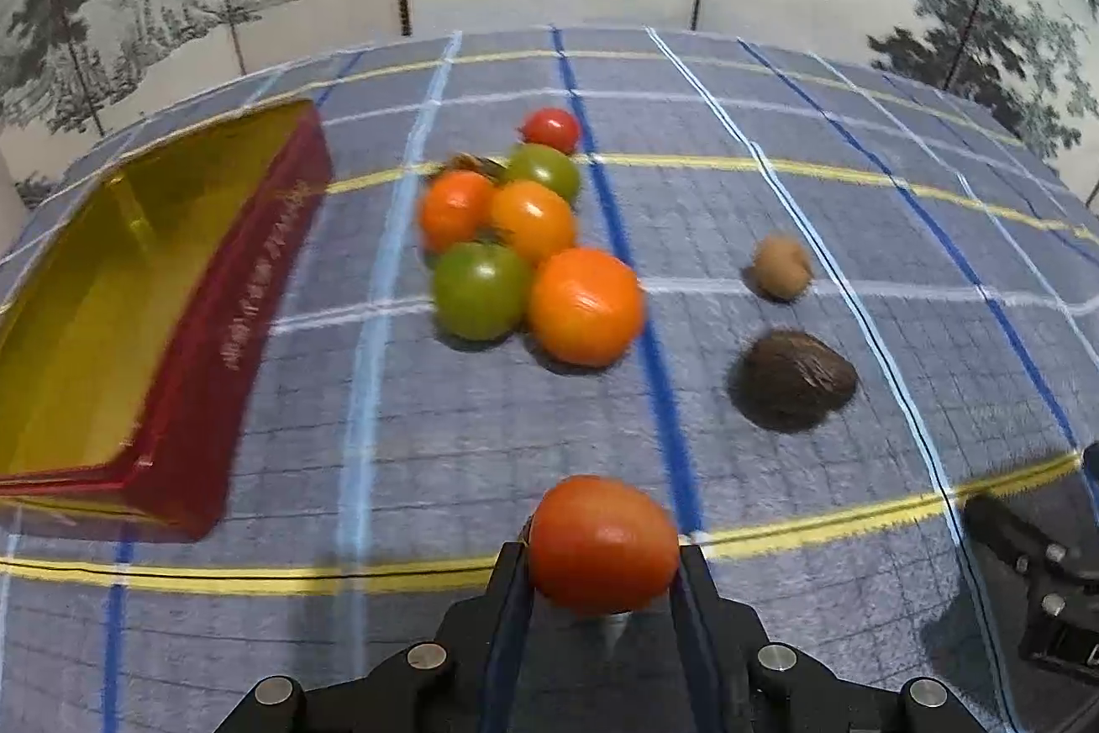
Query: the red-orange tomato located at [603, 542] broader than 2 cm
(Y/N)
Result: Y.
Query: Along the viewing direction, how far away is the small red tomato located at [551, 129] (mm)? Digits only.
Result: 240
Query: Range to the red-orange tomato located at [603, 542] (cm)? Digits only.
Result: 9.9
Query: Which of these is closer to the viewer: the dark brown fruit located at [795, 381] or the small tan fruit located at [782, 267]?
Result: dark brown fruit
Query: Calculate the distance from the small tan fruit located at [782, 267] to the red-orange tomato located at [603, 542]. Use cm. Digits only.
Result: 14.7
